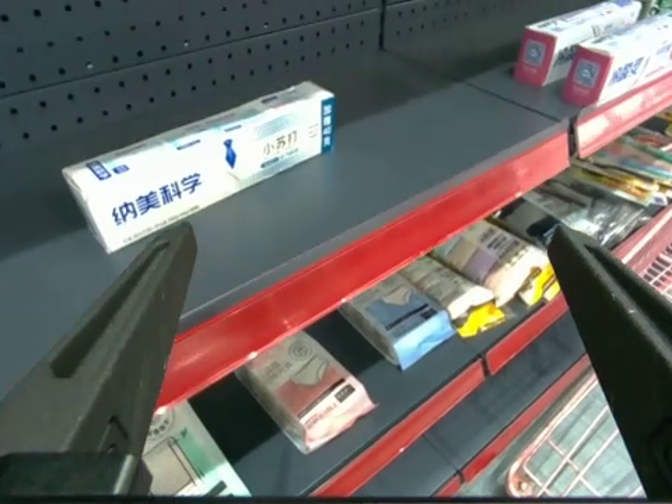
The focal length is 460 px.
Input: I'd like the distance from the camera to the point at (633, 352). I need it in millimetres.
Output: Approx. 91mm
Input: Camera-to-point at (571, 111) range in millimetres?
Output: Approx. 455mm
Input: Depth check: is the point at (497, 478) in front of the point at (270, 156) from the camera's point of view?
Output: No
